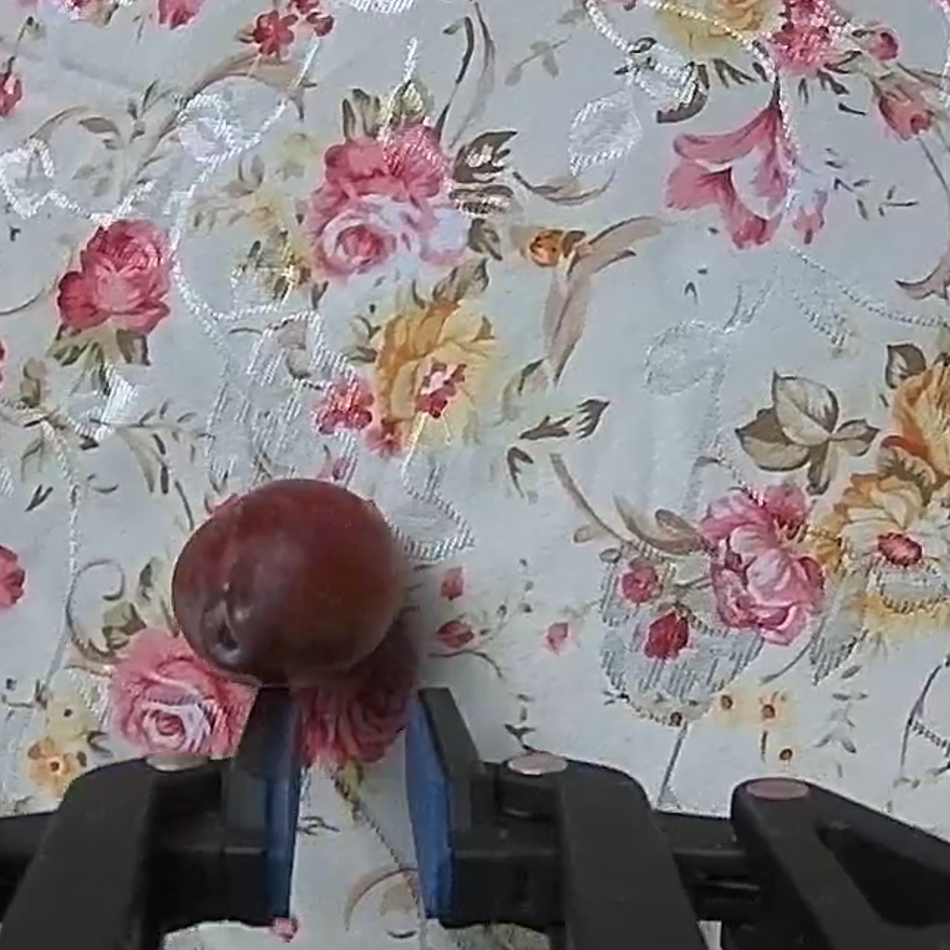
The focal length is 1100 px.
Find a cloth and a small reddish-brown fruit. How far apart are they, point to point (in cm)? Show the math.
Cloth: at (819, 102), depth: about 17.2 cm
Small reddish-brown fruit: at (294, 574), depth: about 13.2 cm
Gap in the image plane: about 11.5 cm
Depth gap = 17.2 - 13.2 = 4.0 cm
Straight-line distance = sqrt(gap in the image plane^2 + depth gap^2) = sqrt(11.5^2 + 4.0^2) = 12.2 cm
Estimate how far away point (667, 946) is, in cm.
6.5
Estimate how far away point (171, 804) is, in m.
0.10
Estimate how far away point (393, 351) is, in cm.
18.6
